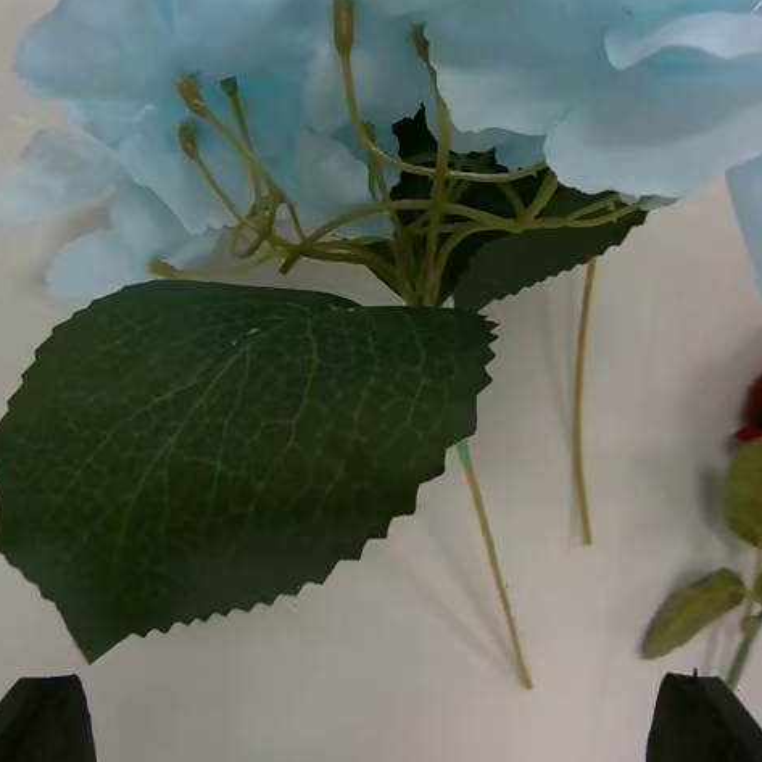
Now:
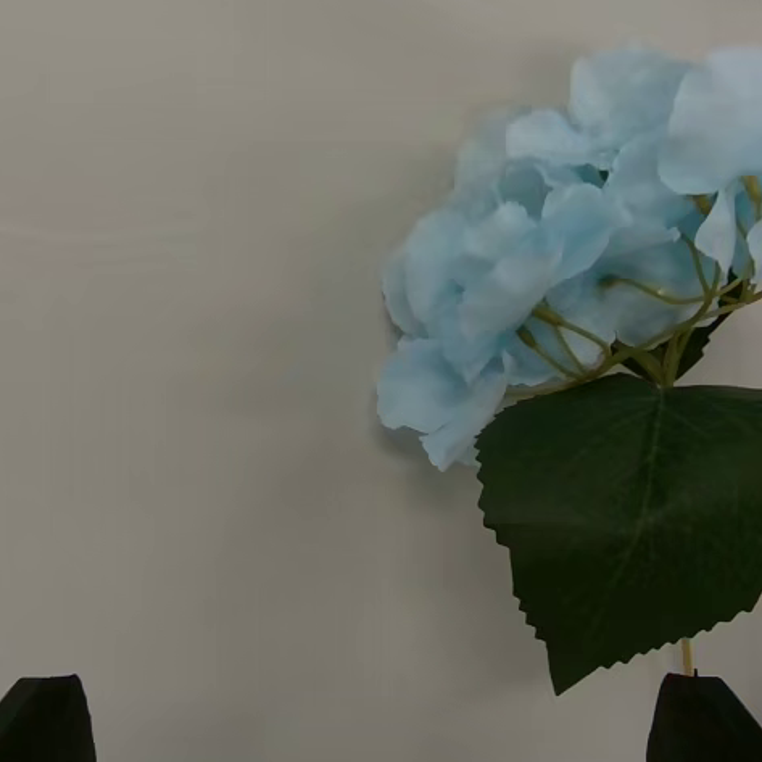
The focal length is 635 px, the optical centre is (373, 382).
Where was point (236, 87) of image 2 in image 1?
out of view
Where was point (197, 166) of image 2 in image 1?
out of view
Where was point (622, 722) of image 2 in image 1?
[509, 400]
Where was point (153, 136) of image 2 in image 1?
out of view
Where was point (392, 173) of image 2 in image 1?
out of view
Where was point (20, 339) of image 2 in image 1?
out of view
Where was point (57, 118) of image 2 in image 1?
out of view
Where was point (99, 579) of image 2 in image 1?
out of view
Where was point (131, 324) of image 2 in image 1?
out of view
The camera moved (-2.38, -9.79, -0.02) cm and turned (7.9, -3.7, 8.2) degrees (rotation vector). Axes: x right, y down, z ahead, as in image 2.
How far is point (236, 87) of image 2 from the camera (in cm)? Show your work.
In image 1: out of view, so can't triangulate
Estimated depth ≈ 20.7 cm
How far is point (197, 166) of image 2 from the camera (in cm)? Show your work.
In image 1: out of view, so can't triangulate
Estimated depth ≈ 20.1 cm
